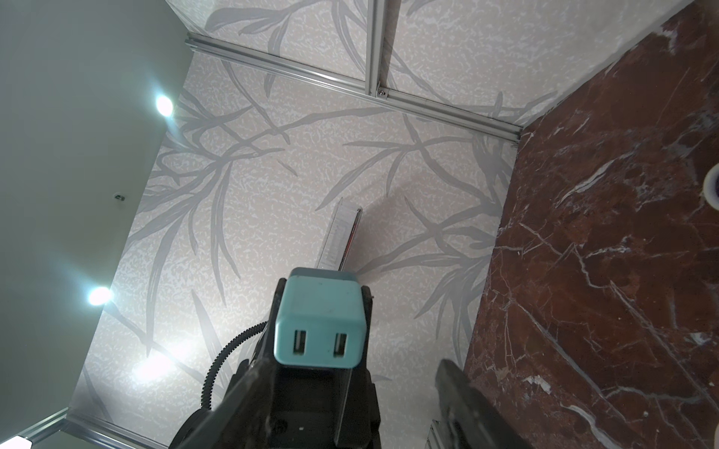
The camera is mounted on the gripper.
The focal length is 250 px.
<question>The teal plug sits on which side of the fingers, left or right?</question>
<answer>Pretty sure it's left.</answer>
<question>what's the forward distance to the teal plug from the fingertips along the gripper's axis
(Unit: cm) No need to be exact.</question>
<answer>2cm or so.</answer>
